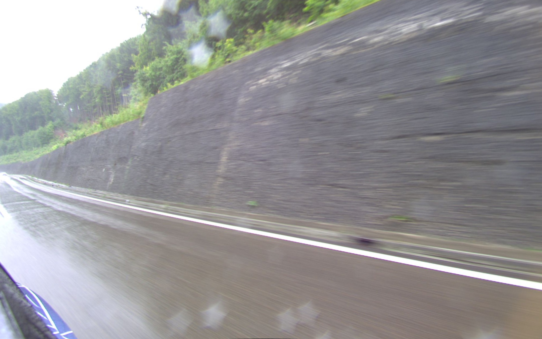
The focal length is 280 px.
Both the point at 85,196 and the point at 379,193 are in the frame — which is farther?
the point at 85,196

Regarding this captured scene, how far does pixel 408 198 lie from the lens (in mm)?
6249

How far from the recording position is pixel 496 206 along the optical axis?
5174 mm

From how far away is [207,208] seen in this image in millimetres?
10575

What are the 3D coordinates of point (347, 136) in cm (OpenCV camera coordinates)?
(218, -84, 763)

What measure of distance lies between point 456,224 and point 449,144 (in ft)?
5.34

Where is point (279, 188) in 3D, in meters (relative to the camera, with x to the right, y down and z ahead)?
(0.39, 0.61, 8.79)

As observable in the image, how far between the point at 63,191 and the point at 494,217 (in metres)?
27.6

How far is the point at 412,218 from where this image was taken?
6.04m

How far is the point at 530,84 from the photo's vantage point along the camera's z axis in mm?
5293

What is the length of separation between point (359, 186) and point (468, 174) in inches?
88.4

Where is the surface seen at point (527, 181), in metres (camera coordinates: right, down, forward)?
(4.62, 0.23, 4.99)

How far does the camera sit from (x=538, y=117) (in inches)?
201

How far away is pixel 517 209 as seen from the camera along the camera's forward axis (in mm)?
4995

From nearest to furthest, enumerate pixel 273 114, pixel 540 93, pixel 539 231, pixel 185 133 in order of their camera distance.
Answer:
1. pixel 539 231
2. pixel 540 93
3. pixel 273 114
4. pixel 185 133

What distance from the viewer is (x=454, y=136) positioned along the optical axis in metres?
5.91

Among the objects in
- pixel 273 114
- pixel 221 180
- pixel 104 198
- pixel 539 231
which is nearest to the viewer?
pixel 539 231

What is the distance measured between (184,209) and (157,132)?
7.08 m

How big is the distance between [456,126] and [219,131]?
8.37 m

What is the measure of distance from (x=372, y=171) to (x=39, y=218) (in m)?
10.5

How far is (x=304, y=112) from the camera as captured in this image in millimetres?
8921

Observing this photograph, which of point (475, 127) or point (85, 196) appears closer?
point (475, 127)

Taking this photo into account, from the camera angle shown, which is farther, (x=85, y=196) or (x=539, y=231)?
(x=85, y=196)
